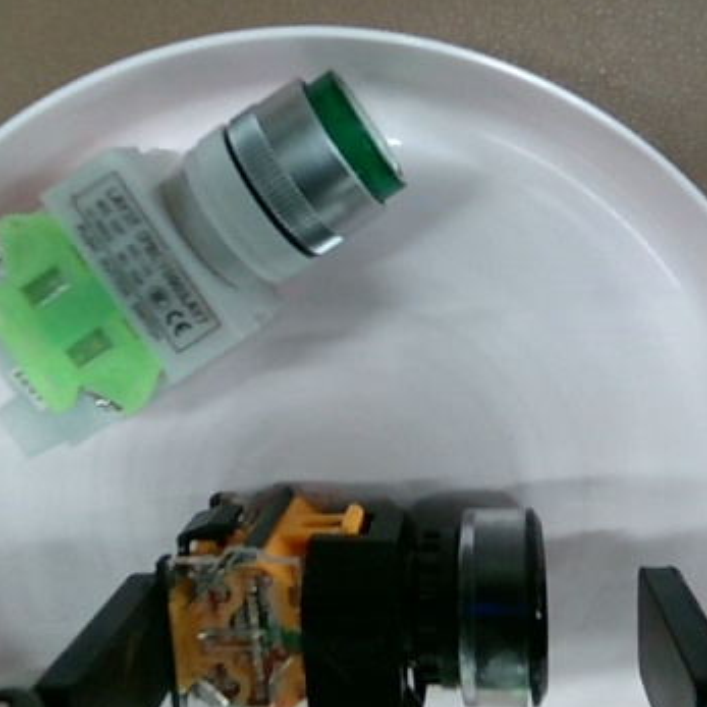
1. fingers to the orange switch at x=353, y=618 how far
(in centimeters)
About 3.0 centimeters.
